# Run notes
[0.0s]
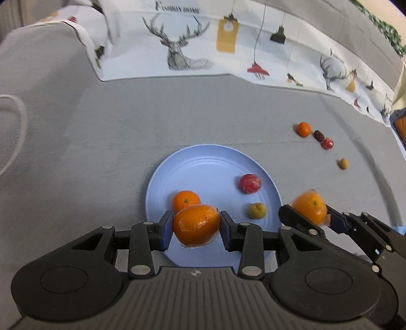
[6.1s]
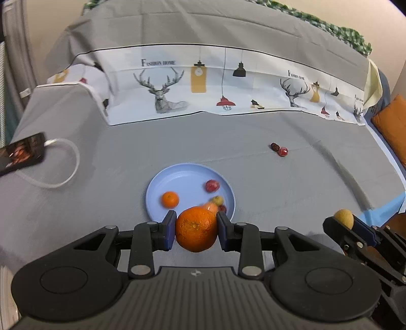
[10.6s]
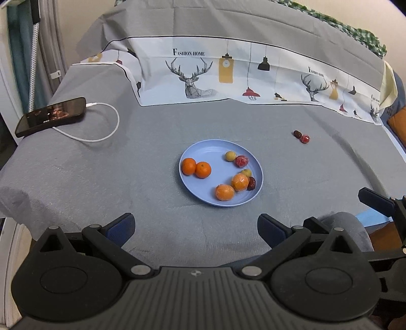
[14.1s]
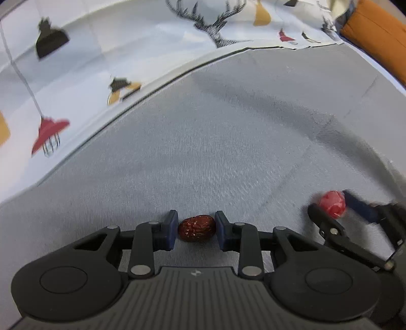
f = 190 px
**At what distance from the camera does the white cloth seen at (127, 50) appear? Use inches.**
9.9 inches

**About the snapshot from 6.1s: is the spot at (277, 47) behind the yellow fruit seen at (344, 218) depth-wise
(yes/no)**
yes

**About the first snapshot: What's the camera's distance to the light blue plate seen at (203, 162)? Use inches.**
11.5 inches

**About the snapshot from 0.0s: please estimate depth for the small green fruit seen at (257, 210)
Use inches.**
10.1 inches

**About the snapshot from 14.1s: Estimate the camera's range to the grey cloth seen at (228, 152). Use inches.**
7.5 inches

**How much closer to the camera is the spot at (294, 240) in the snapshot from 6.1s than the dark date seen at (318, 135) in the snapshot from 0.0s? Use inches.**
12.5 inches

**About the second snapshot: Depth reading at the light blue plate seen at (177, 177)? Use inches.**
17.9 inches

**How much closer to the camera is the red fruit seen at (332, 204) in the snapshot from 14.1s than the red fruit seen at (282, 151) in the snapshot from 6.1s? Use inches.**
16.4 inches

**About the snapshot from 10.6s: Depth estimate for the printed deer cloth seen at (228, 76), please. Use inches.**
27.8 inches

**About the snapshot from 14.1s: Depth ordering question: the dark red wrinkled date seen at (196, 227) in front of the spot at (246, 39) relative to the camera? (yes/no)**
yes

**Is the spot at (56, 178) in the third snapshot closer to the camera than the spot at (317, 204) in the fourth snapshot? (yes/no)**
no

